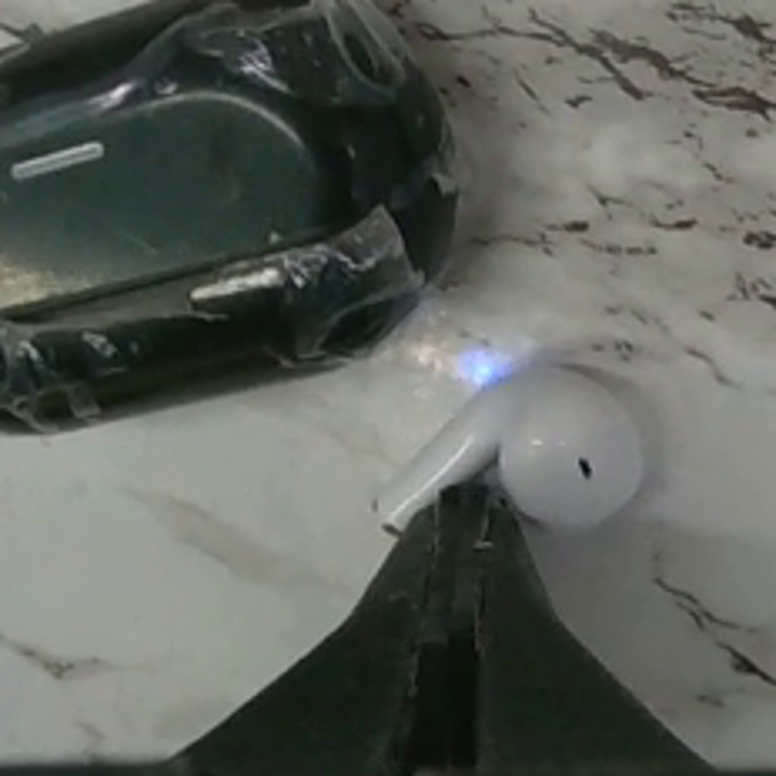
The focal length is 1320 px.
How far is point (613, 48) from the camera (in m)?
0.135
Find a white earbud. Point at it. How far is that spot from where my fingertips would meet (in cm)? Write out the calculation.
Where the fingertips would meet: pixel (466, 545), depth ≈ 14.9 cm
White earbud: pixel (560, 433), depth ≈ 14.3 cm
Forward = object depth - fingertip depth = 14.3 - 14.9 = -0.6 cm
Right of the fingertips ≈ 1.0 cm
Down from the fingertips ≈ -1.3 cm
Distance = √(forward² + right² + down²) = √((-0.6)² + 1.0² + (-1.3)²) = 1.7 cm
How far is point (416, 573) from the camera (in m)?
0.123
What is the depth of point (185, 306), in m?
0.125
